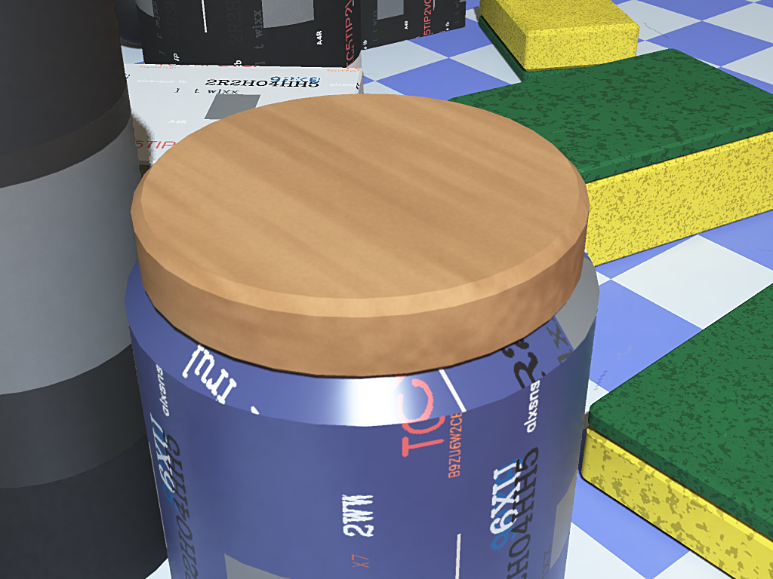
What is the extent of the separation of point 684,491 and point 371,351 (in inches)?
4.84

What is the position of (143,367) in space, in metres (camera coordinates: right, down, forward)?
(-0.042, 0.014, 0.186)

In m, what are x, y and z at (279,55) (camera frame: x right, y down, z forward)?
(-0.039, -0.086, 0.394)

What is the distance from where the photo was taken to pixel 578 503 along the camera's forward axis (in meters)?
0.274

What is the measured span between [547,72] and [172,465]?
1.172 ft

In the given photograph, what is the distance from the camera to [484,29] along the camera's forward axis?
0.562 m

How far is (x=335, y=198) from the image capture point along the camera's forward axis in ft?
0.609

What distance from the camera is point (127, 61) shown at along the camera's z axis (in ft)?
1.749

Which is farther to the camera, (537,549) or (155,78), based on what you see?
(155,78)

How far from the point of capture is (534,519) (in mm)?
195

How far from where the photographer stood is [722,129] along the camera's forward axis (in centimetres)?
36.6

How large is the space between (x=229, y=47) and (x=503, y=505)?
0.826 ft

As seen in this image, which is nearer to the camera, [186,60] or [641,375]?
[641,375]

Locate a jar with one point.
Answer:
[363, 342]

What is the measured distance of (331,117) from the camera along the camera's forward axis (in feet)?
0.703

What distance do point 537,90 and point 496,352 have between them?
241 mm

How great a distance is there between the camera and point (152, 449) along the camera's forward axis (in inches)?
7.94
